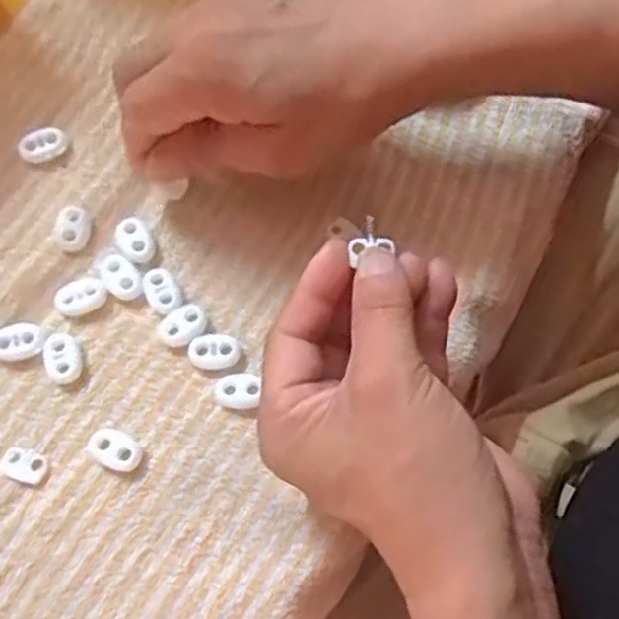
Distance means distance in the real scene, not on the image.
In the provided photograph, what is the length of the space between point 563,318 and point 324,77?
0.216 meters

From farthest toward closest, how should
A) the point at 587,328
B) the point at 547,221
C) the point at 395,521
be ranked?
the point at 587,328
the point at 547,221
the point at 395,521

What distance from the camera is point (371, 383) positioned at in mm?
242

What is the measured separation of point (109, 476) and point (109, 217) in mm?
123

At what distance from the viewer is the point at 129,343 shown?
33.6cm

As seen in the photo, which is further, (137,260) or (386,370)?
(137,260)

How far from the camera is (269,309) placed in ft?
1.118

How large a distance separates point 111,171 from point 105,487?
152 mm

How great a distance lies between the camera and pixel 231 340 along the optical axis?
0.331 m

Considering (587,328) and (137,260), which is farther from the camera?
(587,328)

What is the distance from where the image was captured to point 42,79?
0.385 meters

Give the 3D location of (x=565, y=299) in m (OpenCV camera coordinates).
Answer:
(0.147, -0.006, 0.420)

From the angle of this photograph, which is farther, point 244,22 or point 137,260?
point 137,260

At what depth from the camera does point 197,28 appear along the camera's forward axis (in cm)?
29.5

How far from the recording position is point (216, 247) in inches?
13.95

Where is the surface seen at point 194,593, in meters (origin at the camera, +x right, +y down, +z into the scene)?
(-0.046, 0.114, 0.296)

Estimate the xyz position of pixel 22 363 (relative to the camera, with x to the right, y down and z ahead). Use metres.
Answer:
(-0.124, 0.024, 0.330)

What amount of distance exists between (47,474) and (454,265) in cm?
20.3

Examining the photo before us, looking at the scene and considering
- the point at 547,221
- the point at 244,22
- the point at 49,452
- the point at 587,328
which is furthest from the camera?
the point at 587,328

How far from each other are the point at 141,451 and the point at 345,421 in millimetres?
108

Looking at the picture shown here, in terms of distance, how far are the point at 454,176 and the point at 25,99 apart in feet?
0.704

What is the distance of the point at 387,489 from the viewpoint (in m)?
0.232

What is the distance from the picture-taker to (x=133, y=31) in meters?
0.393
